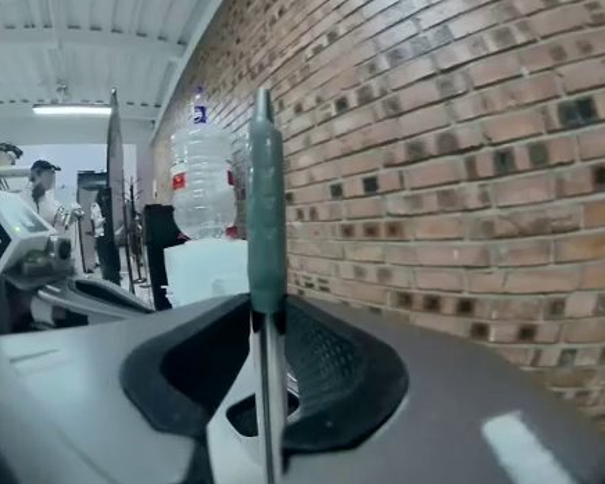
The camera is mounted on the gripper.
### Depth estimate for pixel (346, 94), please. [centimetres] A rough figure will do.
49

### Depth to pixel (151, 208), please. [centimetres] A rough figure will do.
101

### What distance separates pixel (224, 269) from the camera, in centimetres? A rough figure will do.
68

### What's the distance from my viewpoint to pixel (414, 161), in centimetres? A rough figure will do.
44

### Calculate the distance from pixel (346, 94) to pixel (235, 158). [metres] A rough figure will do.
0.65

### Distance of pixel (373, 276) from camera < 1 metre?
Yes

